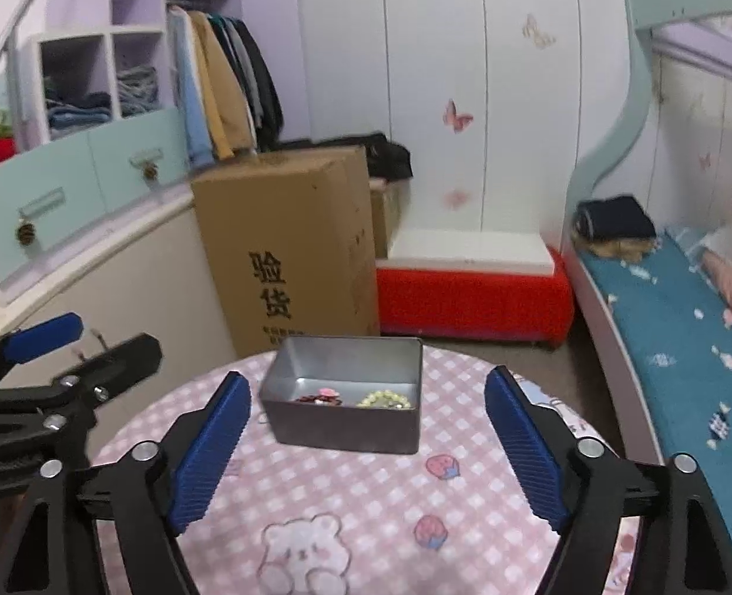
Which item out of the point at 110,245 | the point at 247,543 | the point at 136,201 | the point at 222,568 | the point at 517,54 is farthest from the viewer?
the point at 517,54

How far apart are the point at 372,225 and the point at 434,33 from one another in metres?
0.827

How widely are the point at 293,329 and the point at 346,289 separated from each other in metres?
0.238

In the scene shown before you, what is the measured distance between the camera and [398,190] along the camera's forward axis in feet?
4.921

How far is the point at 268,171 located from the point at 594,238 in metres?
1.134

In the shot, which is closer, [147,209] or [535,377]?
[147,209]

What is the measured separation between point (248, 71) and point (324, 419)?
1.329 m

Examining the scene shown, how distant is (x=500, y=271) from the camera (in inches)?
50.51

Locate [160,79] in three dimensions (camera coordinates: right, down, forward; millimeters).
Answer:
(-668, -702, 884)

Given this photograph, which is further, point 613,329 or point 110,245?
point 613,329

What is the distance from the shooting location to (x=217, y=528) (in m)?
0.254

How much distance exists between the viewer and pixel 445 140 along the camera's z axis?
4.511 ft

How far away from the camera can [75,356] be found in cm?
61.2

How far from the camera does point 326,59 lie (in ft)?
4.191

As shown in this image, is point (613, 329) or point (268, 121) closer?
point (613, 329)

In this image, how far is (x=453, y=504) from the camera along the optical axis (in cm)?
26.7

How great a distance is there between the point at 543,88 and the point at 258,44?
3.893 ft

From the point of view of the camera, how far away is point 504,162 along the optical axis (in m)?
1.361

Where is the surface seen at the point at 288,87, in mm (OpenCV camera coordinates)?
(-323, -874, 1315)

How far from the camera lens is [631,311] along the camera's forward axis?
0.885 m

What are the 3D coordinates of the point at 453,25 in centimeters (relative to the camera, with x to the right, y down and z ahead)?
(34.4, -105.8, 109.9)

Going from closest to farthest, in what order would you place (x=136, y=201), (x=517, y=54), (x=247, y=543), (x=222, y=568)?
1. (x=222, y=568)
2. (x=247, y=543)
3. (x=136, y=201)
4. (x=517, y=54)

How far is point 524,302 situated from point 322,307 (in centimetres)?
75.4
